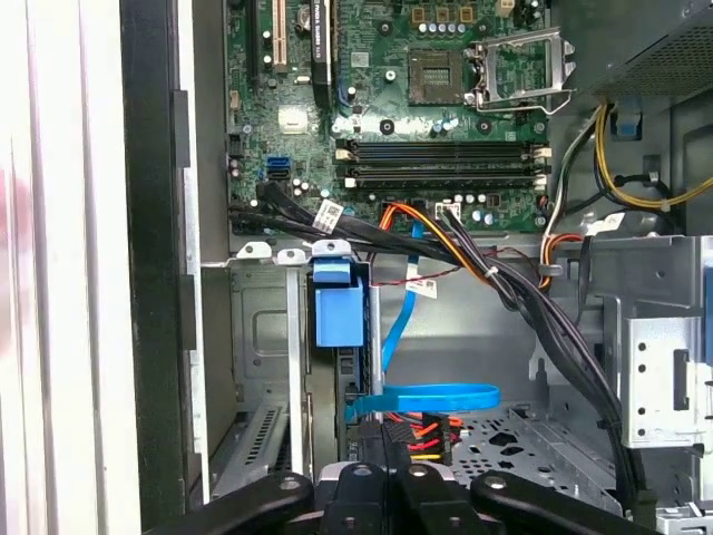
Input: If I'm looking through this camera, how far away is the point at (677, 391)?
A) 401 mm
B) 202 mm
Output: B) 202 mm
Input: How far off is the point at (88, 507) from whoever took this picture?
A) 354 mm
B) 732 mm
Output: A) 354 mm
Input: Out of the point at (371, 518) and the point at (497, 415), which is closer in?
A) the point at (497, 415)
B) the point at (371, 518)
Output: B) the point at (371, 518)
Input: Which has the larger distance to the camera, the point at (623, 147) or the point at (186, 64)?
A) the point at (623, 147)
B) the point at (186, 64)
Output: A) the point at (623, 147)
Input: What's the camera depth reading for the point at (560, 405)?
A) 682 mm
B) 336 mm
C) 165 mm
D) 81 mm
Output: B) 336 mm
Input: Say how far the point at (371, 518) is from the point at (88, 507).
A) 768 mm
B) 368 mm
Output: B) 368 mm
